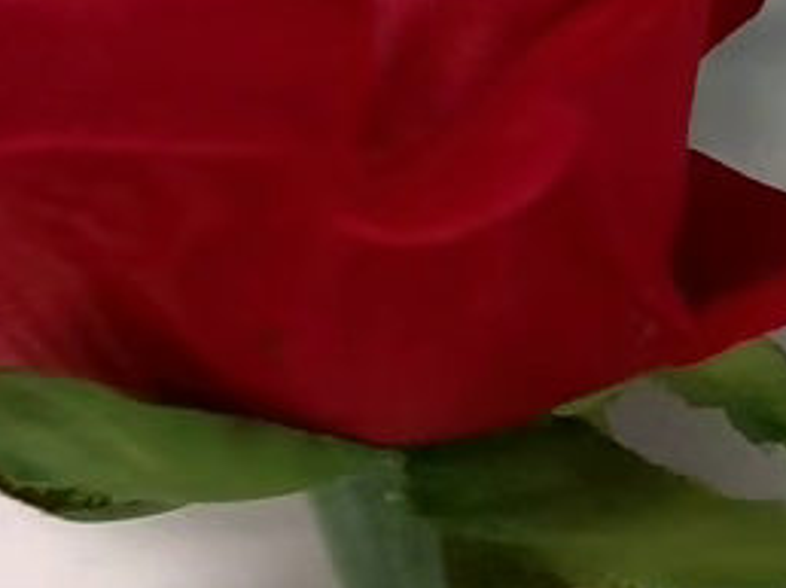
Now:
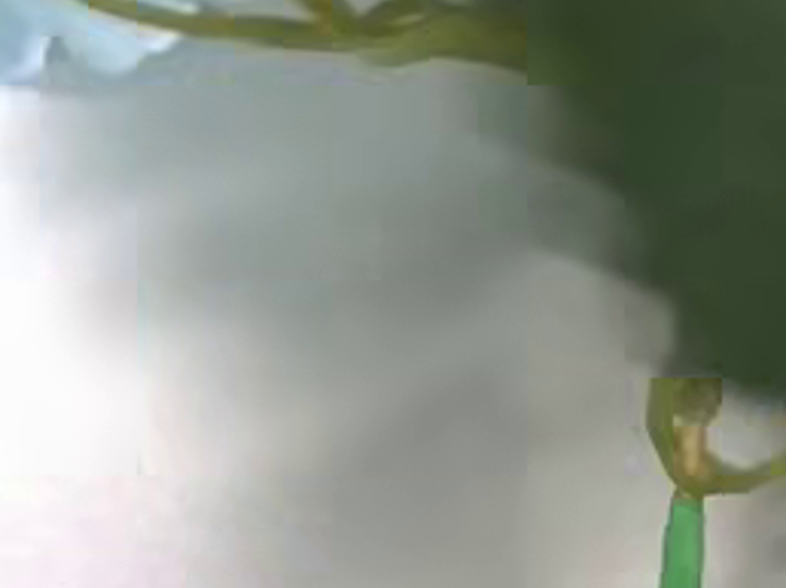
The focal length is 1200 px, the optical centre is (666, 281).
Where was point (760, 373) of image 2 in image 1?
out of view
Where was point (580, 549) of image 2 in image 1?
out of view
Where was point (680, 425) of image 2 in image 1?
out of view
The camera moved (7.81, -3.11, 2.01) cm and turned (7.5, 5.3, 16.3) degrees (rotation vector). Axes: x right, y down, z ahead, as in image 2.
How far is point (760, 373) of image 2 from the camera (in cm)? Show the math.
In image 1: out of view, so can't triangulate
Depth by eye ≈ 11.7 cm
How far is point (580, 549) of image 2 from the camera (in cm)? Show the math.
In image 1: out of view, so can't triangulate
Depth by eye ≈ 11.4 cm
